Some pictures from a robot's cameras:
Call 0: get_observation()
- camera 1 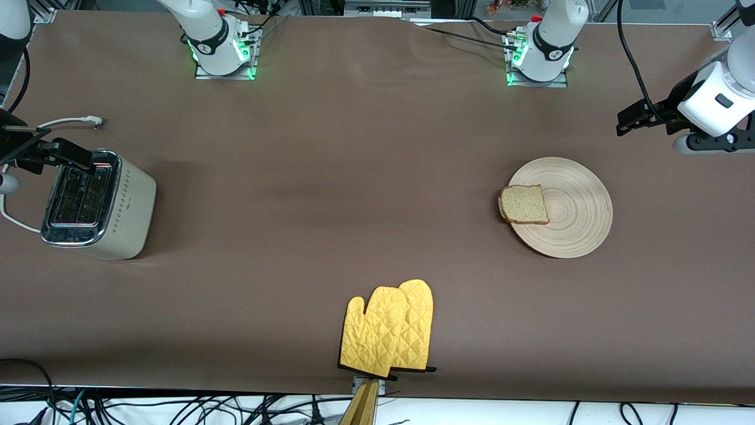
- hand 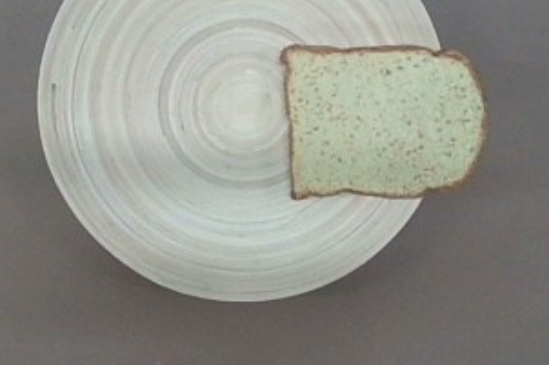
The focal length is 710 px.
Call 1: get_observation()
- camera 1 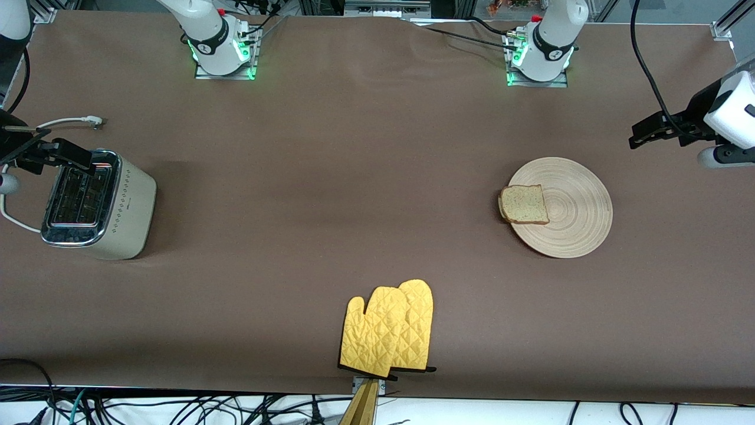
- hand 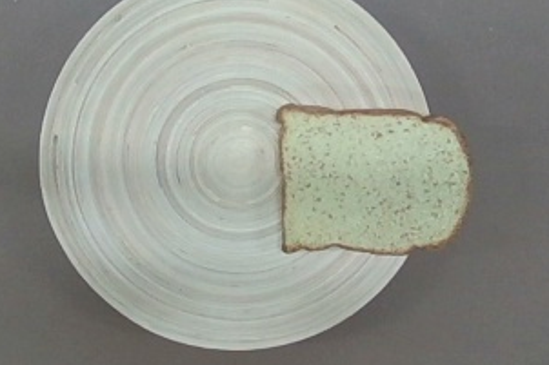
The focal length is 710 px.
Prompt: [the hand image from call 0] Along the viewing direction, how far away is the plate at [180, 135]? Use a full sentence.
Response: The camera depth at the plate at [180, 135] is 0.55 m.

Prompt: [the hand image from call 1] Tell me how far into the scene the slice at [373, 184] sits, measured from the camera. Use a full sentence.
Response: Seen from the camera, the slice at [373, 184] lies at a depth of 0.53 m.

